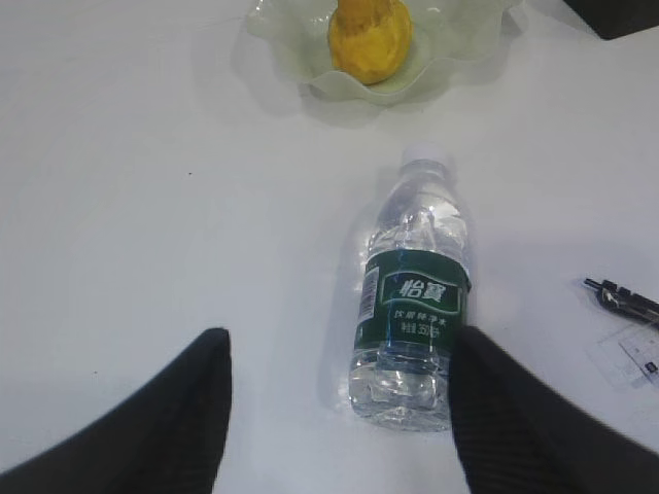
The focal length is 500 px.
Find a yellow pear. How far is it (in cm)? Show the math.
Location: (371, 37)
Endpoints: (328, 42), (410, 42)
Size in the image = 410 - 328 = 82 px
Physical size ≈ 6.5 cm
Distance from the camera = focal length * physical size / size in the image = 500 * 6.5 / 82 = 39.6 cm
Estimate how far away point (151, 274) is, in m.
0.359
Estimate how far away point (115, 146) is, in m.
0.434
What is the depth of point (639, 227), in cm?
33.3
